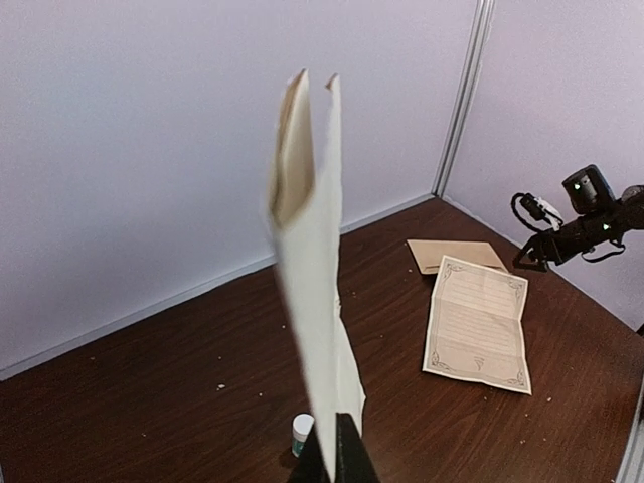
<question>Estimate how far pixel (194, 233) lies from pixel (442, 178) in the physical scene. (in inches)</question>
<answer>Close to 28.1 in.</answer>
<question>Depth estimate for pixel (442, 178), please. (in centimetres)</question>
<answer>Around 93.6 cm.</answer>
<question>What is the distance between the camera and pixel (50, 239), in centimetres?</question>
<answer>I'd say 34.7 cm.</answer>
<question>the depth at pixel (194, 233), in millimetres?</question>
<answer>It's 511 mm away.</answer>
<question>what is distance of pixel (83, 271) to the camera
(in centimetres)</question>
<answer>Roughly 40.1 cm from the viewpoint.</answer>
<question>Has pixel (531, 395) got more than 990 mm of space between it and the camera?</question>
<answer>No</answer>
